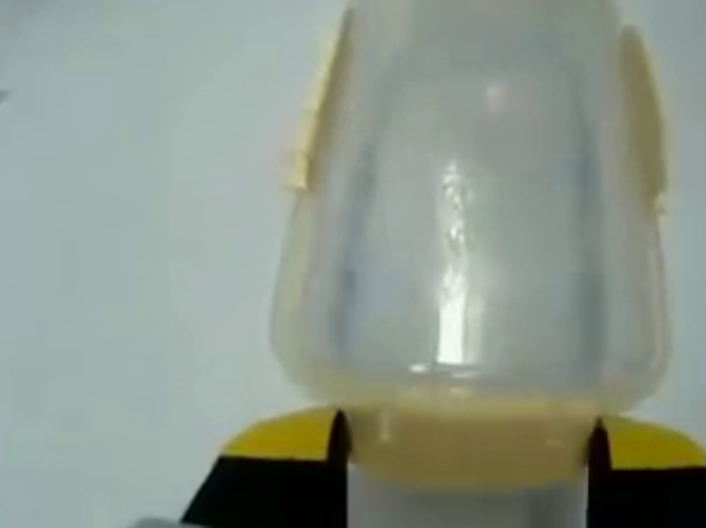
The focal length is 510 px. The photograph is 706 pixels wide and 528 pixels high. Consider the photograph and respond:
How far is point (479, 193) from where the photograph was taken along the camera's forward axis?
7.75 inches

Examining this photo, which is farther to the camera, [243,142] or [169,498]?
[243,142]

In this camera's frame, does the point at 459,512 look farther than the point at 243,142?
No

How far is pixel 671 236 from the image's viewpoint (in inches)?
7.61

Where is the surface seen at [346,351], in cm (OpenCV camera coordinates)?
(-0.3, 3.2, 18.4)

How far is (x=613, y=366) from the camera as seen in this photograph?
16.7 centimetres

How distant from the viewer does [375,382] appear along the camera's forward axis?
0.588ft

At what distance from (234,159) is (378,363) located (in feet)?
0.432

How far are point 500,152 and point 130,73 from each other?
244 millimetres

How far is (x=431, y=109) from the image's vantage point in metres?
0.215

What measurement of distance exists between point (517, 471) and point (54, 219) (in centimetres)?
27.3

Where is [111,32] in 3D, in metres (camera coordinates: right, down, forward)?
(-0.190, -0.158, 0.321)

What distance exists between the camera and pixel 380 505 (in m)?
0.180

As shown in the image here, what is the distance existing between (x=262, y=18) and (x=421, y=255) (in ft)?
0.649

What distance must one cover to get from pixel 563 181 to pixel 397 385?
4.14 inches

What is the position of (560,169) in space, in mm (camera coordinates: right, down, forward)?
(86, -39, 195)

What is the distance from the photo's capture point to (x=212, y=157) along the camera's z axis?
0.835 feet

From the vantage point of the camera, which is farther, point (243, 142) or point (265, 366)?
point (243, 142)

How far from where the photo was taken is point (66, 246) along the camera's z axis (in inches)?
10.02

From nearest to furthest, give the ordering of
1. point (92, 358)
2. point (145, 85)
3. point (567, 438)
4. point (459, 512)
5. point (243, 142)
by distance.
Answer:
1. point (567, 438)
2. point (459, 512)
3. point (92, 358)
4. point (243, 142)
5. point (145, 85)

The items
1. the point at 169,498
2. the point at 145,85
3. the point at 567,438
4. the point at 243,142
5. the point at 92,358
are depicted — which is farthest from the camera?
the point at 145,85

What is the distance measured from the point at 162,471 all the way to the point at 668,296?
231 millimetres

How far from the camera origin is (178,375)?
21.5 cm
